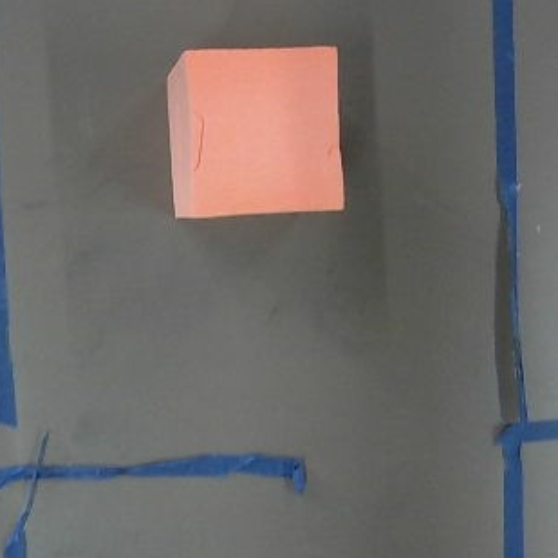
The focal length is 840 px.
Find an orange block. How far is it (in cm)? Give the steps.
Pixel: (253, 114)
Edges: (251, 49), (259, 211)
Size in pixels = sqrt((259 - 251)**2 + (211 - 49)**2) = 162 px
Actual size ~ 6.0 cm
Distance = focal length * actual size / size in pixels = 840 * 6.0 / 162 = 31.1 cm
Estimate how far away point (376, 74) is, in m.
0.38
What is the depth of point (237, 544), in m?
0.39
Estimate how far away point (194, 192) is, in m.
0.31
